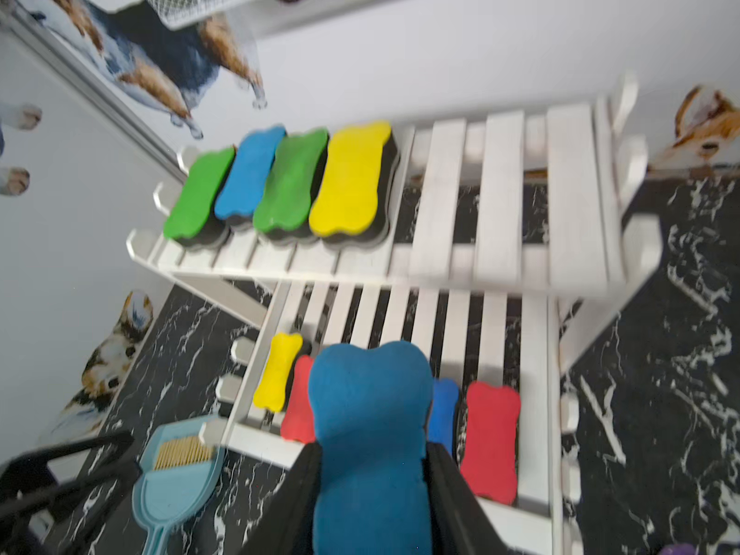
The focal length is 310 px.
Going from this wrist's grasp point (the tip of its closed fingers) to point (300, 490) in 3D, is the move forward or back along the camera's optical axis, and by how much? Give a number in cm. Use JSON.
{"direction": "back", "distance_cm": 2.5}

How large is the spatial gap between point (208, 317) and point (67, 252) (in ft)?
0.870

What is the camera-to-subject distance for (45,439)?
55.5cm

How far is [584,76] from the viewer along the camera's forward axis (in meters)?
0.365

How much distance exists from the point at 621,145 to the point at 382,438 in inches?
5.77

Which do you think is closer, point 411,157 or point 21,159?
point 411,157

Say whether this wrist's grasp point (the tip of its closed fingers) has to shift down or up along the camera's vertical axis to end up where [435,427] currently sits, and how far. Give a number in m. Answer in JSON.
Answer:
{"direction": "down", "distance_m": 0.054}

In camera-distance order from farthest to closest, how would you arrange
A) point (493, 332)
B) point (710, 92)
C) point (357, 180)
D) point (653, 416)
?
point (710, 92)
point (653, 416)
point (493, 332)
point (357, 180)

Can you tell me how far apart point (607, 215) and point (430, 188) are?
8.2cm

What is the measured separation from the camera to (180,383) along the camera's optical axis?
21.42 inches

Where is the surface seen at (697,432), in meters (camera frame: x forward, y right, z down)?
(0.291, 0.315, 0.138)

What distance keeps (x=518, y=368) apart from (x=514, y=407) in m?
0.054

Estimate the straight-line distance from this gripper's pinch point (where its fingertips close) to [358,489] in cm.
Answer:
1.3

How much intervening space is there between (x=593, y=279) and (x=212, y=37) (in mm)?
546

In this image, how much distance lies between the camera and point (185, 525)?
0.431 meters

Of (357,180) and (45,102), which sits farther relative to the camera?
(45,102)

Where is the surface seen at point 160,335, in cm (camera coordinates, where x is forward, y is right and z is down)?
(61.5, -40.8, 10.5)

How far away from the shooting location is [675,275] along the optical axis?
352mm

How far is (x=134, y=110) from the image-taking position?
2.007 feet

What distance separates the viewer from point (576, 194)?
0.139 meters

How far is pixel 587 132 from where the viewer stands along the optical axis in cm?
15.2

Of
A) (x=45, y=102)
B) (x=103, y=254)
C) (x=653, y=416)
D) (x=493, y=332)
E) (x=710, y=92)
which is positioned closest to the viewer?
(x=493, y=332)

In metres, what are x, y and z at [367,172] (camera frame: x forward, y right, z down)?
(0.164, -0.001, -0.051)

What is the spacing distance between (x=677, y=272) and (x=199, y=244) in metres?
0.491

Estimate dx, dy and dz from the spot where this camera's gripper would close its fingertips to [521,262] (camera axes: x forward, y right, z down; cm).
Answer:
(4.3, 6.5, -5.8)

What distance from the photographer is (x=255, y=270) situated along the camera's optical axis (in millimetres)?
195

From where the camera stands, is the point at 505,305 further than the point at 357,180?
Yes
